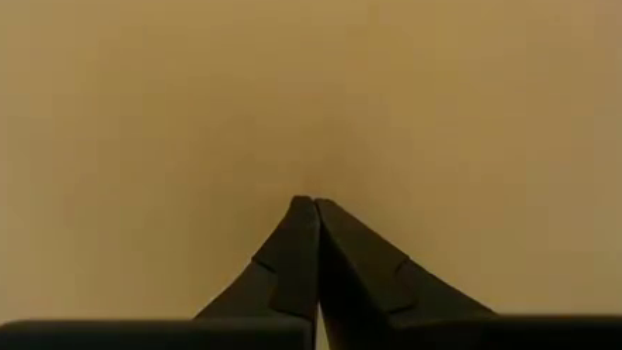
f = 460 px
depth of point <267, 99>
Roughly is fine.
Approximately 0.11 m

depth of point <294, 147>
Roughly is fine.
Approximately 0.11 m

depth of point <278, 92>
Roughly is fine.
Approximately 0.11 m

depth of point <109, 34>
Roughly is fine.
Approximately 0.10 m

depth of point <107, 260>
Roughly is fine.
Approximately 0.11 m

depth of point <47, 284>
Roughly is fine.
Approximately 0.11 m

